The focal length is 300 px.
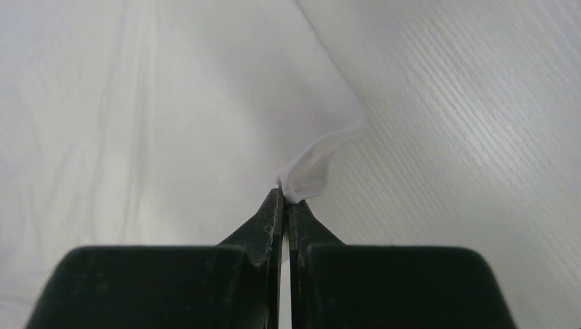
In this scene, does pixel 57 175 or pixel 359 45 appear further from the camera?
pixel 57 175

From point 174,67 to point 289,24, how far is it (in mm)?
86

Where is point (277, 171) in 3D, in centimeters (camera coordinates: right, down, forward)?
(-1.0, 0.4, 19.8)

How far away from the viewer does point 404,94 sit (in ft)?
0.55

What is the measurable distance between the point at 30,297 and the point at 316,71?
1.223 feet

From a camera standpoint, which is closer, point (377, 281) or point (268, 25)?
point (377, 281)

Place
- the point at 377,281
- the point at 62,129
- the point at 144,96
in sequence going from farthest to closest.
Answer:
1. the point at 62,129
2. the point at 144,96
3. the point at 377,281

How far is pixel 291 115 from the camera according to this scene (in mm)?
189

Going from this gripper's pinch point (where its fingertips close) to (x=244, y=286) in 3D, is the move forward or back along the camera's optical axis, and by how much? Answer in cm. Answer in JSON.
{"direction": "back", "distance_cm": 10.7}

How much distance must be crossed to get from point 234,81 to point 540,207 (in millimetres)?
195

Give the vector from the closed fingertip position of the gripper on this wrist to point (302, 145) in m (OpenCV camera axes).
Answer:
(0.010, -0.030, 0.042)

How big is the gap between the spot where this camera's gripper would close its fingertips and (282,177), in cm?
4.3

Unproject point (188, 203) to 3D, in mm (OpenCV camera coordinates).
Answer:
(-80, 29, 227)

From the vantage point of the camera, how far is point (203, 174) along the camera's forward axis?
0.22m

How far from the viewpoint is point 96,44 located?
0.712 feet

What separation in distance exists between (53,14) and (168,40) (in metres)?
0.10

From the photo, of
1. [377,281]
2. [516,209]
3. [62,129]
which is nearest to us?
[377,281]

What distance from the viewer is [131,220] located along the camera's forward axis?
0.25 meters

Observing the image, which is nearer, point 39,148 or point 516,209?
point 516,209

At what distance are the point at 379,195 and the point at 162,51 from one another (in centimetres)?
17.6

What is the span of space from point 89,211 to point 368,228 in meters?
0.24

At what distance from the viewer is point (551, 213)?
0.16 metres

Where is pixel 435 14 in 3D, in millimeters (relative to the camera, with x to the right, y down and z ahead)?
(76, -80, 155)

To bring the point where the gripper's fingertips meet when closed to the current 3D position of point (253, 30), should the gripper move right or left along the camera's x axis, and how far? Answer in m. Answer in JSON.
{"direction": "left", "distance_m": 0.021}

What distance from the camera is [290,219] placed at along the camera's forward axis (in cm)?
10.5

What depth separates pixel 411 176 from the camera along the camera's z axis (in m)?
0.18

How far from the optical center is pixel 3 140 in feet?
0.88
